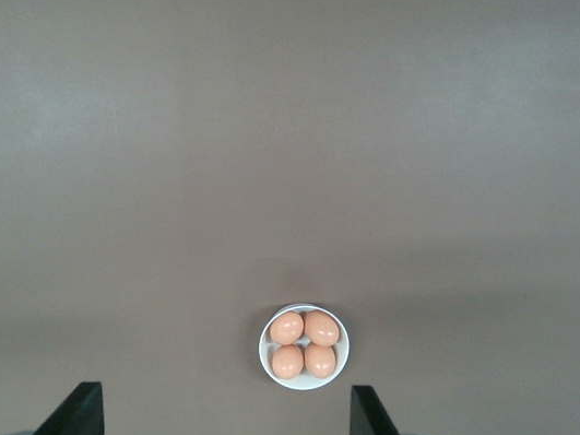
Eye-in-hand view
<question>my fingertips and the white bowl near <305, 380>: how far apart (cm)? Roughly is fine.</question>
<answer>43</answer>
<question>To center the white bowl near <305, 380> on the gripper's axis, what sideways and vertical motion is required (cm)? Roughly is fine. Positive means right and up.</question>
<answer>8, -17</answer>
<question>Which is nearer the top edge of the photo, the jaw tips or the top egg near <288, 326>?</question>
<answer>the top egg near <288, 326></answer>
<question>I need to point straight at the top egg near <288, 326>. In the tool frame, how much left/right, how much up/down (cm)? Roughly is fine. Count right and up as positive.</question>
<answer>5, -10</answer>
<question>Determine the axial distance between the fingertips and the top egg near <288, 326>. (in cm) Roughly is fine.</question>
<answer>37</answer>
